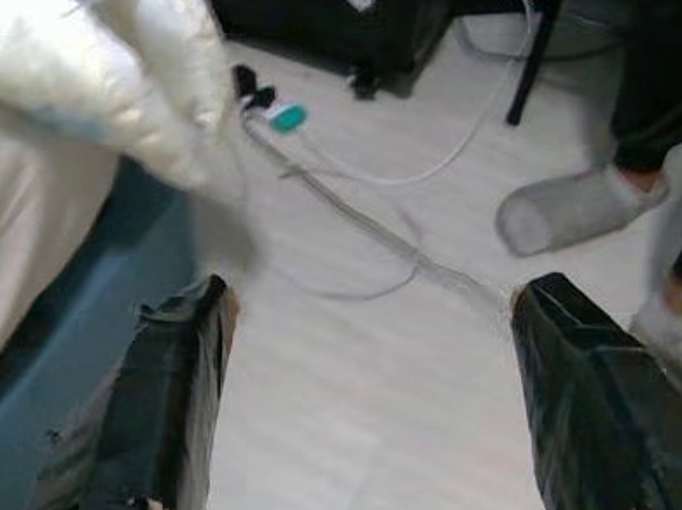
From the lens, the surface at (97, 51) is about 452 mm away.
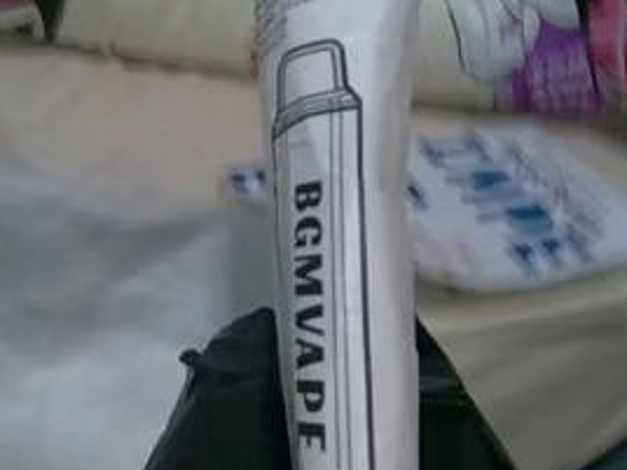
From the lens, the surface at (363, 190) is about 74 mm away.
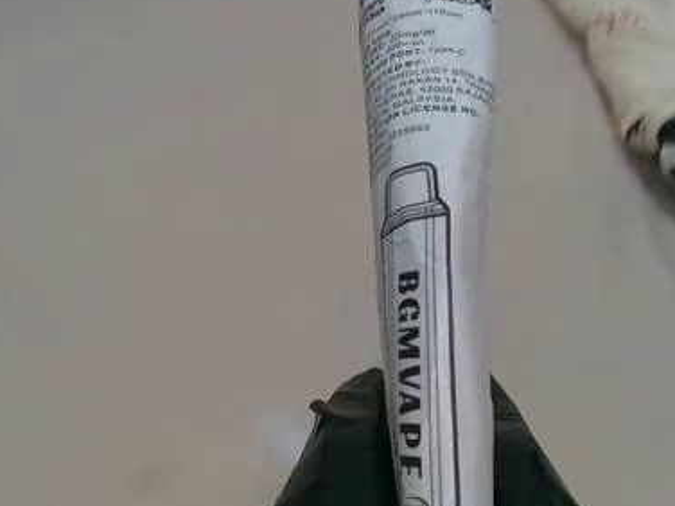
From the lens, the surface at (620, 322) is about 467 mm away.
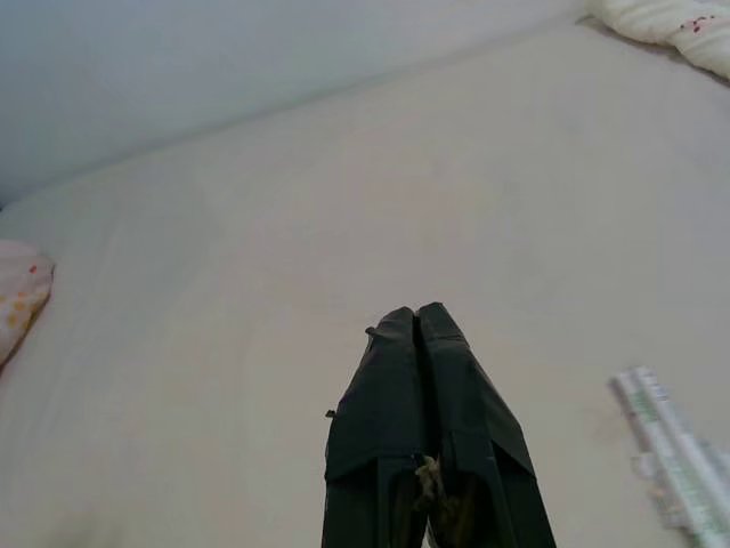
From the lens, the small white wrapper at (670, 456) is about 314 mm away.
